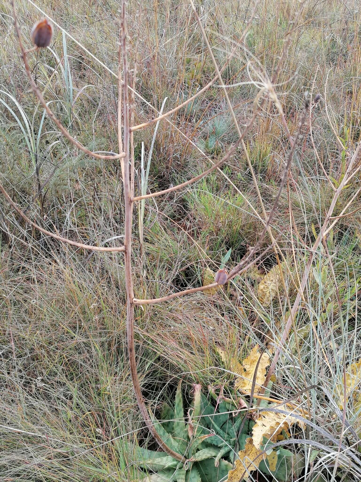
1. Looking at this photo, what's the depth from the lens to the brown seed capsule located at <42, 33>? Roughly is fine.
0.56m
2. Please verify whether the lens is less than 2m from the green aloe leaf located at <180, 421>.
yes
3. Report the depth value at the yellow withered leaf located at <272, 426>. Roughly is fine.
0.84m
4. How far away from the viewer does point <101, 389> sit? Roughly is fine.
0.91m
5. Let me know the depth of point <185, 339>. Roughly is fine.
0.99m
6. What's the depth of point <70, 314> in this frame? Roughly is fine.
1.02m
